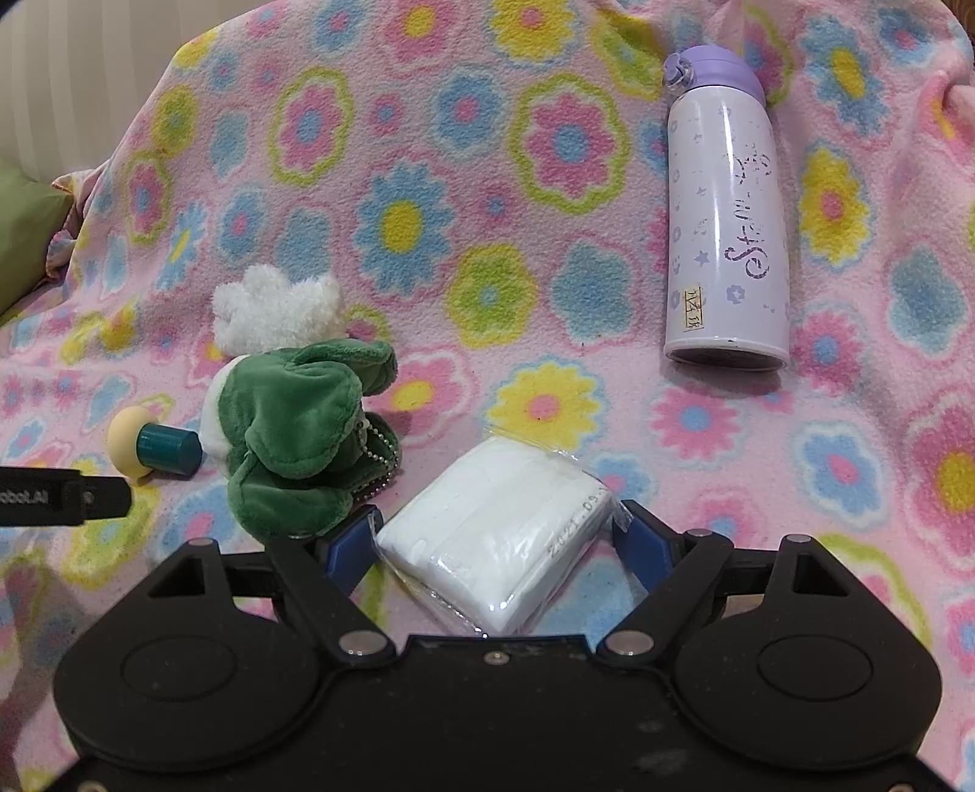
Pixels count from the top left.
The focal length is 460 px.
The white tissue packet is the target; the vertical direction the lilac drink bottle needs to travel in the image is down.
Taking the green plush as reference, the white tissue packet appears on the right side in the photo.
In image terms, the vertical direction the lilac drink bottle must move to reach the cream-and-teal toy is down.
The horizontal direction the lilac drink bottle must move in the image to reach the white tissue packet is left.
